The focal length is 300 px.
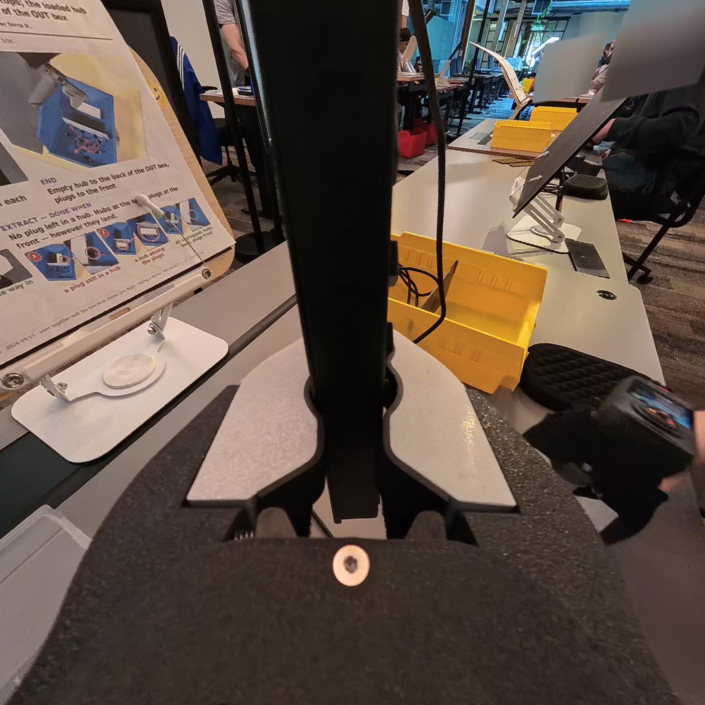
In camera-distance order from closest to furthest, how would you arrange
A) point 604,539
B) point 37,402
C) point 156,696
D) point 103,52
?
point 156,696, point 604,539, point 103,52, point 37,402

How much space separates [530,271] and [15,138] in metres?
0.596

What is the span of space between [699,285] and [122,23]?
306.6 cm

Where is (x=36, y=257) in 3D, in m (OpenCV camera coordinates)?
(-0.262, -0.078, 0.252)

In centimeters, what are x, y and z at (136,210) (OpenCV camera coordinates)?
(-21.9, -14.4, 30.8)

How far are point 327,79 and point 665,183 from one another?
230.4cm

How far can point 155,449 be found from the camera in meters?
0.343

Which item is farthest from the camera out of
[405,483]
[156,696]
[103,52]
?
[103,52]

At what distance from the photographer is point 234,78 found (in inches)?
95.23

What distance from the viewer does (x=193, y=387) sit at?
413mm

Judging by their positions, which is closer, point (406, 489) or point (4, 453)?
point (406, 489)

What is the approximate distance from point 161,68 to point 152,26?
0.062 meters

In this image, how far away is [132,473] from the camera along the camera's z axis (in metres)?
0.323

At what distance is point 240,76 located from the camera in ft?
7.876

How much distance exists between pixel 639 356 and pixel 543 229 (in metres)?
0.580

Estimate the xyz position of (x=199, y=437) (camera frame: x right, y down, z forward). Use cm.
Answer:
(-3.9, 2.2, 7.6)

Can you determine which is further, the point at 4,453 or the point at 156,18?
the point at 156,18

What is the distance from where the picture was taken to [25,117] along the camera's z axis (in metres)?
0.242

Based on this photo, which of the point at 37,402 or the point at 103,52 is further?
the point at 37,402

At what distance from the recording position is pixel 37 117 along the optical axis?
0.247 m

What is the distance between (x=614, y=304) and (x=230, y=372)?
71.0cm

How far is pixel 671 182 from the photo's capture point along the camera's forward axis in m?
1.524

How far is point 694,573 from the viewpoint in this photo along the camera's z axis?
27.1 cm
